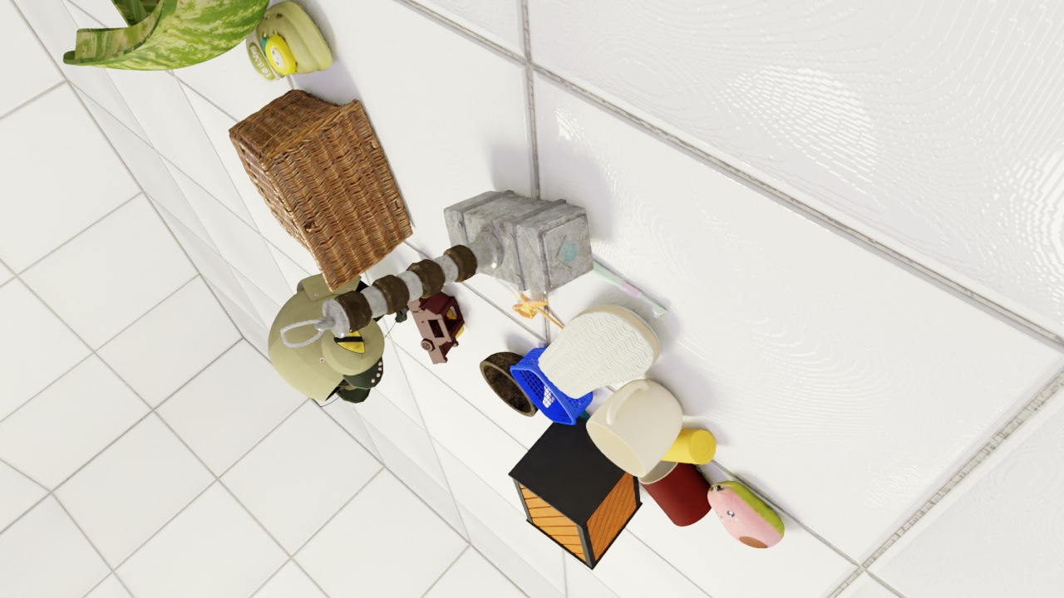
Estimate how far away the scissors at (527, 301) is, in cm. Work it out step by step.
Opposite edges: (498, 281), (563, 328)
True size parallel to the image plane: about 11.0 cm
Size in the image = sqrt((563 - 498)^2 + (328 - 281)^2) = 80 px
Focal length: about 760 px
Depth = focal length * true size / size in the image = 760 * 11.0 / 80 = 104.5 cm
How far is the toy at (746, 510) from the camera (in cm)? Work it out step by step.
Opposite edges: (711, 486), (776, 544)
True size parallel to the image plane: about 11.4 cm
Size in the image = sqrt((776 - 711)^2 + (544 - 486)^2) = 87 px
Depth = focal length * true size / size in the image = 760 * 11.4 / 87 = 99.6 cm
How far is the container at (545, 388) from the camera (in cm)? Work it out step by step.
Opposite edges: (520, 359), (581, 416)
True size parallel to the image plane: about 12.3 cm
Size in the image = sqrt((581 - 520)^2 + (416 - 359)^2) = 83 px
Depth = focal length * true size / size in the image = 760 * 12.3 / 83 = 112.6 cm
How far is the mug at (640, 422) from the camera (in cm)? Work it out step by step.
Opposite edges: (669, 391), (607, 458)
True size parallel to the image plane: about 11.4 cm
Size in the image = sqrt((669 - 607)^2 + (458 - 391)^2) = 91 px
Depth = focal length * true size / size in the image = 760 * 11.4 / 91 = 95.2 cm
